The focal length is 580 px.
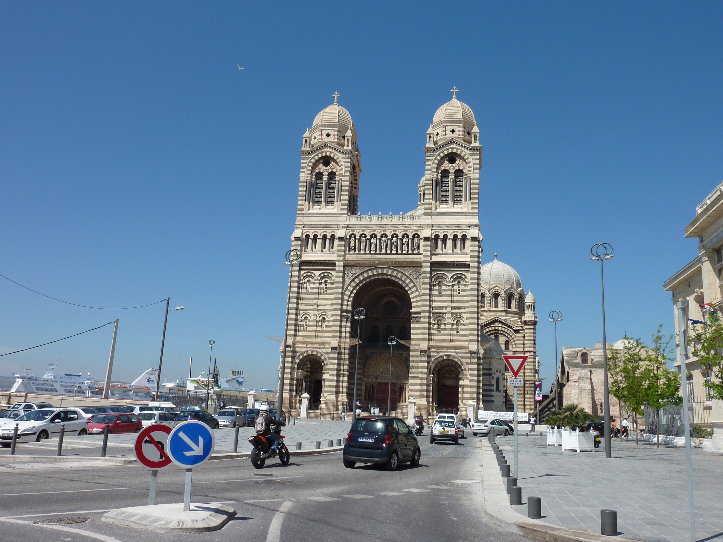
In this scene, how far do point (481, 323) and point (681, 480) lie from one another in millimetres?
56834

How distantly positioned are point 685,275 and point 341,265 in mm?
27567

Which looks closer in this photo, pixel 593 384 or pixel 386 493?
pixel 386 493

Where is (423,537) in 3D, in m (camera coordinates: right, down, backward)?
(0.83, 3.58, -7.82)

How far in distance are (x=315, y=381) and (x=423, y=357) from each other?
35.4 ft

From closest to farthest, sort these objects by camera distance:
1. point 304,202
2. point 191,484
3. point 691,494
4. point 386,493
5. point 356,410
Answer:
point 691,494
point 191,484
point 386,493
point 356,410
point 304,202

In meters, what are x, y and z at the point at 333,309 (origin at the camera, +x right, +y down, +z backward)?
(-2.44, 3.37, -51.22)

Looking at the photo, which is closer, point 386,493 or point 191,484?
point 191,484

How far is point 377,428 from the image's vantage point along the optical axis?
54.7 feet

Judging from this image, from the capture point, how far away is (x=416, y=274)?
51.5 metres

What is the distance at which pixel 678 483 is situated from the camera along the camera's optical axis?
1402 centimetres

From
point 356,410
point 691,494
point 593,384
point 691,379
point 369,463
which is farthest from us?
point 593,384

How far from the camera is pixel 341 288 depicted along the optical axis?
51469mm

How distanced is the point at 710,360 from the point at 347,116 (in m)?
42.4

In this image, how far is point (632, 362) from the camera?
33.3 meters

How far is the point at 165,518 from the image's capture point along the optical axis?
757 centimetres

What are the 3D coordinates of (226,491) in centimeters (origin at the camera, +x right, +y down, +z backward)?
(-260, 424, -1118)

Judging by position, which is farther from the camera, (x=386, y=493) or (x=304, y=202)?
(x=304, y=202)

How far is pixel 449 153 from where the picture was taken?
53.5 meters

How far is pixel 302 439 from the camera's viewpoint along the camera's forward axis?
2606 centimetres

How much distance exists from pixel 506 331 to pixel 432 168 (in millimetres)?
27616

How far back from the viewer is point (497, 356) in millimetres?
60894

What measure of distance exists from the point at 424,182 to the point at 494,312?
22.6 m
